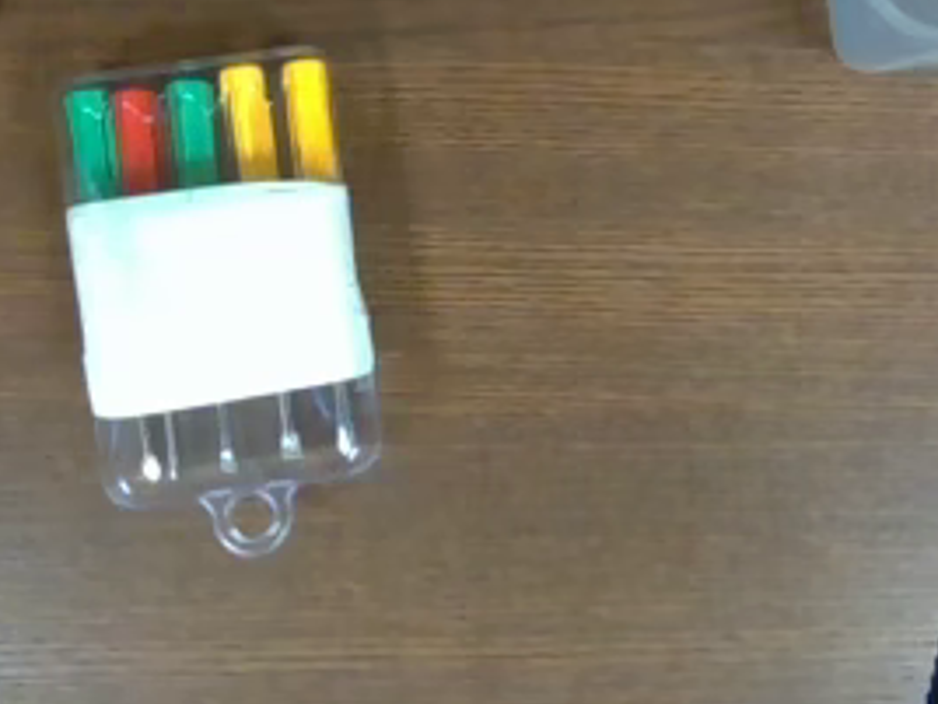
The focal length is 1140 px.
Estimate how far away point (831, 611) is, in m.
0.311
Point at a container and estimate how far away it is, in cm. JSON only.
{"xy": [211, 243], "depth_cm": 28.0}
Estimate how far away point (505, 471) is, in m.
0.310
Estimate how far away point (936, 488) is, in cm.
31.1
